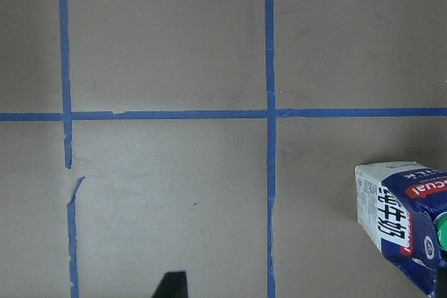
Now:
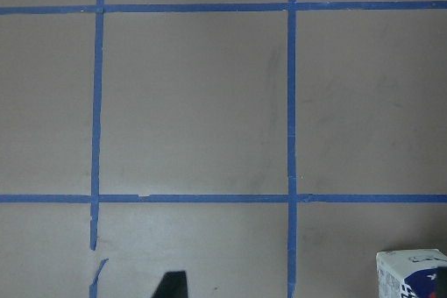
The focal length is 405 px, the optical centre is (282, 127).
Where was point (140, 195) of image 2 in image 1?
[114, 112]
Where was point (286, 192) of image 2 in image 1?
[264, 107]
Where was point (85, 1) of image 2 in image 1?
out of view
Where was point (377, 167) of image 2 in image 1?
[357, 81]
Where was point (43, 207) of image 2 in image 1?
[13, 126]
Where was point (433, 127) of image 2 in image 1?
[415, 39]
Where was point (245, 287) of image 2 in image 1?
[225, 201]
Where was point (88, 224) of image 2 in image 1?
[61, 143]
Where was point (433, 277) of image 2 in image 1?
[409, 176]
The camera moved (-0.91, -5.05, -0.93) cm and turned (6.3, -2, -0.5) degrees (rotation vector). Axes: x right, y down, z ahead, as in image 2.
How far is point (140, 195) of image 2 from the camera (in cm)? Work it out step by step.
Match in image 1: (114, 112)
Lens distortion: small
Without the rotation = (114, 112) rotated by (-6.3, 2, 0.5) degrees = (130, 155)
Shift in y = 155 - 195 = -40 px
Pixels from centre = 155 - 127 = 28 px
Depth = (focal length · move down - pixels from centre · move ahead) / shift = (405 · (-5.05) - 28 · (-0.93)) / (-40) = (-2045.25 - (-26.04)) / (-40) = -2019.21 / (-40) = 50.5 cm
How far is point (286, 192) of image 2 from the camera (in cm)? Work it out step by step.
Match in image 1: (264, 107)
Lens distortion: small
Without the rotation = (264, 107) rotated by (-6.3, 2, 0.5) degrees = (278, 151)
Shift in y = 151 - 192 = -41 px
Pixels from centre = 151 - 127 = 24 px
Depth = (focal length · move down - pixels from centre · move ahead) / shift = (405 · (-5.05) - 24 · (-0.93)) / (-41) = (-2045.25 - (-22.32)) / (-41) = -2022.93 / (-41) = 49.3 cm
